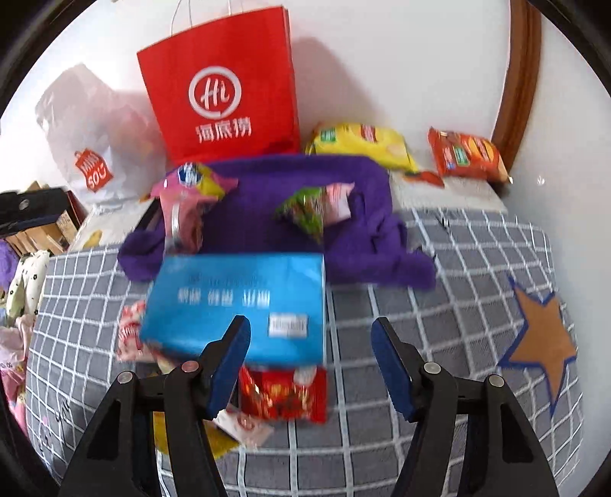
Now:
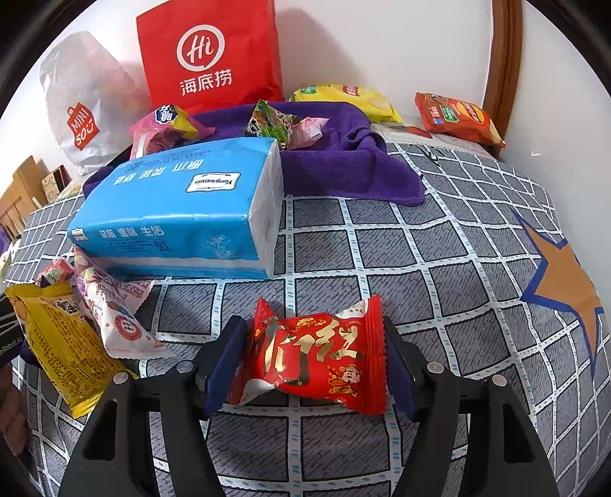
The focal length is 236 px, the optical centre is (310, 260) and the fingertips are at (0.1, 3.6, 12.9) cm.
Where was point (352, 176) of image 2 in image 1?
[379, 273]
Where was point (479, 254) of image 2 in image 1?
[470, 334]
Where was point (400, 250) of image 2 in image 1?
[413, 338]
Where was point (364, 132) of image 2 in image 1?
[390, 222]
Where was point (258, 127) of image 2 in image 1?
[295, 216]
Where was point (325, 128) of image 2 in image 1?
[350, 196]
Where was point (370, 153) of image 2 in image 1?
[395, 259]
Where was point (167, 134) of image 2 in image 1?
[199, 206]
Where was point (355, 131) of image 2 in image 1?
[381, 220]
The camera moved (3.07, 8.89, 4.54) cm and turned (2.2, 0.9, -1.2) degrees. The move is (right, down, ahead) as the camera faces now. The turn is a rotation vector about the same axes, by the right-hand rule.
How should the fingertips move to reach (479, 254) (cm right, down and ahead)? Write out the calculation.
Same point in image 1: (470, 334)
Lens distortion: too large to triangulate
Depth ~ 14.5 cm
Right of the camera ~ 12.7 cm
Down from the camera ~ -0.4 cm
From the fingertips = (right, down, depth) - fingertips = (12.7, -0.4, 14.5) - (0.1, 3.6, 12.9) = (12.6, -4.0, 1.6) cm
Would the fingertips close on that exact spot? no
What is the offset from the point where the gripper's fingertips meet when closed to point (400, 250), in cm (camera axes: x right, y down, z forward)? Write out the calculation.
Same point in image 1: (413, 338)
Lens distortion: too large to triangulate
Depth ~ 15.1 cm
Right of the camera ~ 6.1 cm
Down from the camera ~ -0.6 cm
From the fingertips = (right, down, depth) - fingertips = (6.1, -0.6, 15.1) - (0.1, 3.6, 12.9) = (6.0, -4.2, 2.2) cm
Would the fingertips close on that exact spot? no
